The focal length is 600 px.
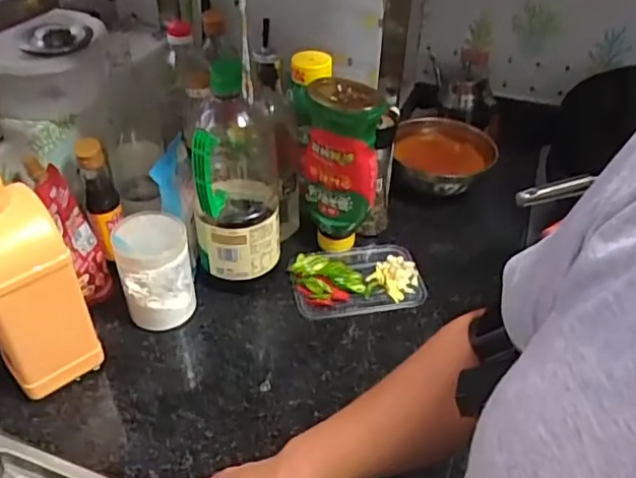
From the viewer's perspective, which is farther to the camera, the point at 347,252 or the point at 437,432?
the point at 347,252

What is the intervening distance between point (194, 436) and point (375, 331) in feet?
0.817

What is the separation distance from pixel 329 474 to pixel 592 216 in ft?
0.944

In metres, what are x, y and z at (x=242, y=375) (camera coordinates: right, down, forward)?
(-0.087, 0.157, 0.685)

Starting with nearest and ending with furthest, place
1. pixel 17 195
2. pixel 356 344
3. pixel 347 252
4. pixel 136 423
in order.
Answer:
pixel 17 195, pixel 136 423, pixel 356 344, pixel 347 252

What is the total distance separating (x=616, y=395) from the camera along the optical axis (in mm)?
228

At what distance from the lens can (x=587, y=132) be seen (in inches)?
33.90

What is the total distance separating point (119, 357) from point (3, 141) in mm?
273

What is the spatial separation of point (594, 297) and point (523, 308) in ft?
0.442

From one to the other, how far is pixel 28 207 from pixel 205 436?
289 millimetres

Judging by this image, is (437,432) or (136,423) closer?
(437,432)

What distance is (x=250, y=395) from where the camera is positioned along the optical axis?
2.171 ft

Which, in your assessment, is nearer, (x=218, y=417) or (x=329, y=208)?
(x=218, y=417)

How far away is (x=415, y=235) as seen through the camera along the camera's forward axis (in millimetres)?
925

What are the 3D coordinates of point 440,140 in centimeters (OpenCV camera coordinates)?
(20.8, -16.6, 101.4)

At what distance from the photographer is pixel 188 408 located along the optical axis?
2.129ft

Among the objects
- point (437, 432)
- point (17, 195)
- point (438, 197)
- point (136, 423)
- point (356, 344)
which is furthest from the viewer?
point (438, 197)

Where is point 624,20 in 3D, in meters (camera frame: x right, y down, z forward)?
(0.490, -0.348, 0.956)

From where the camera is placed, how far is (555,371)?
25.7cm

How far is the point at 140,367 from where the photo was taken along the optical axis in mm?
685

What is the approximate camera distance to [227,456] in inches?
23.75

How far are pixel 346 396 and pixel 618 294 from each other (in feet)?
1.496

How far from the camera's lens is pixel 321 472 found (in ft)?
1.511
